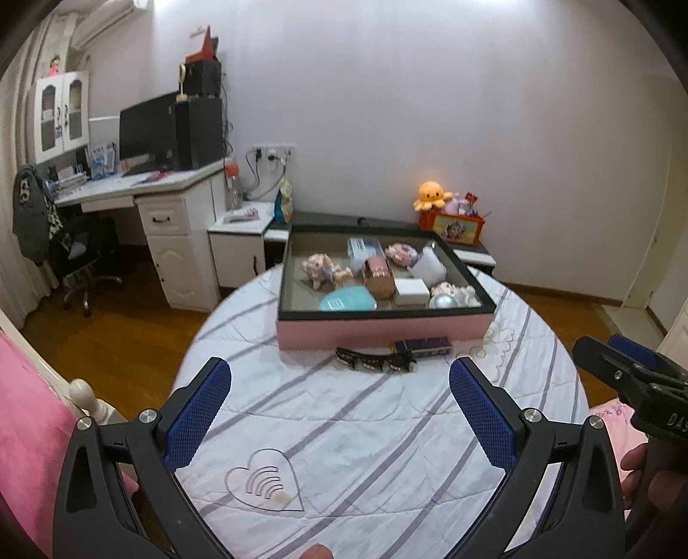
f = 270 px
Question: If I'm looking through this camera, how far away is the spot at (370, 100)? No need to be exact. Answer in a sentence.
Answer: That's 1.14 m.

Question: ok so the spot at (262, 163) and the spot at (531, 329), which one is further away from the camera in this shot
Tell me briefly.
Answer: Probably the spot at (262, 163).

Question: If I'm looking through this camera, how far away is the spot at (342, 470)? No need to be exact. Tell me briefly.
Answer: 0.19 m.

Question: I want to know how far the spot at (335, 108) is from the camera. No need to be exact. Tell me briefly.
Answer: Looks like 1.18 m.

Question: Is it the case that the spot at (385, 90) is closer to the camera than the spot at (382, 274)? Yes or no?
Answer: No.

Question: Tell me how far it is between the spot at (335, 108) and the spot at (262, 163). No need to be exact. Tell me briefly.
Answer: Straight line: 0.51 m.

